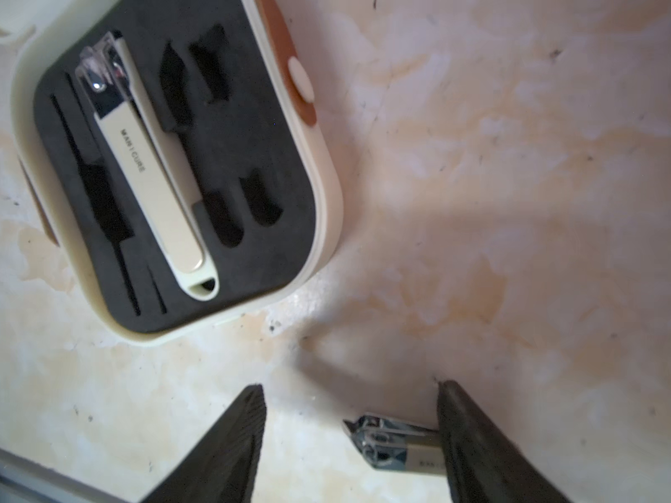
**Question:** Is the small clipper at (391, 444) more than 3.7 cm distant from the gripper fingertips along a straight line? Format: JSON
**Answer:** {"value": false}

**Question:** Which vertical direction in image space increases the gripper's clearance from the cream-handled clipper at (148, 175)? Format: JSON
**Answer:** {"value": "down"}

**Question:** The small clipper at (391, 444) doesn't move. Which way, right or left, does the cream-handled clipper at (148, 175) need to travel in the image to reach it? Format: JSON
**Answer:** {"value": "right"}

